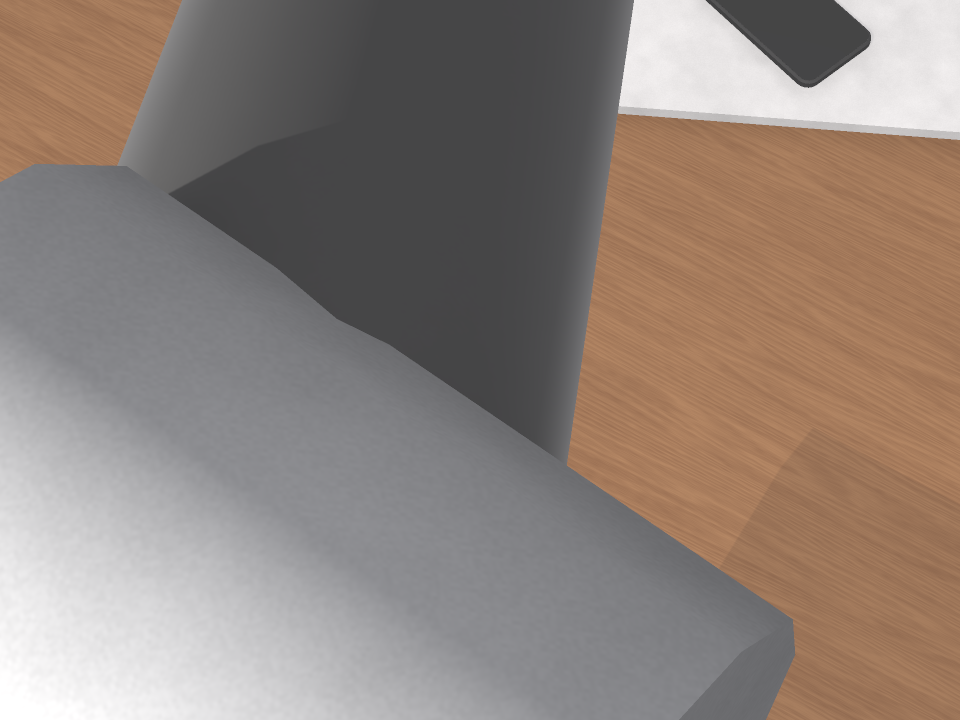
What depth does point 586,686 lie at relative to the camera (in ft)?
0.725

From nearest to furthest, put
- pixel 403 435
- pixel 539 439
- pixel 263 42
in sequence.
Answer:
pixel 403 435, pixel 539 439, pixel 263 42

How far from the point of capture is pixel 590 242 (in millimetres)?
317

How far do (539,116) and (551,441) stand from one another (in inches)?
1.89

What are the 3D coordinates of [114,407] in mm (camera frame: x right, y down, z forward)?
(-36, 5, 233)

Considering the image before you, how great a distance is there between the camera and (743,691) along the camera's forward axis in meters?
0.247

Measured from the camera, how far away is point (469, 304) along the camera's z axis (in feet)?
0.899

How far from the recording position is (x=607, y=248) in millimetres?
1679

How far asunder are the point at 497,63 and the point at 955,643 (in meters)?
1.285

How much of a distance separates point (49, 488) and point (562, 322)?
0.279 ft

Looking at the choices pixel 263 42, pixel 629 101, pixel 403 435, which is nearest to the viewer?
pixel 403 435

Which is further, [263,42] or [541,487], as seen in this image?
[263,42]

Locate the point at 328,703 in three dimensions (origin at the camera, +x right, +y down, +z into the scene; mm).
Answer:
(-14, 32, 219)

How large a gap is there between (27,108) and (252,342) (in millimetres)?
1533

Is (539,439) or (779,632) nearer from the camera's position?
(779,632)

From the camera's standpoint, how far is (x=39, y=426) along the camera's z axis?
9.15 inches

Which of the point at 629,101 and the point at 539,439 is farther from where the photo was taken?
the point at 629,101

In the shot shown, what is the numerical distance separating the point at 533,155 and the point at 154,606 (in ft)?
0.329

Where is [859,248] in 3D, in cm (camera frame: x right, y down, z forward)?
(26.9, -7.9, 168.0)

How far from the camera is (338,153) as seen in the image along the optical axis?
11.17 inches

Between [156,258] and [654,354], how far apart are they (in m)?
1.396

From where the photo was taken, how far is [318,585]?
224 mm

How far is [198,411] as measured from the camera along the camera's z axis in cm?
23.5
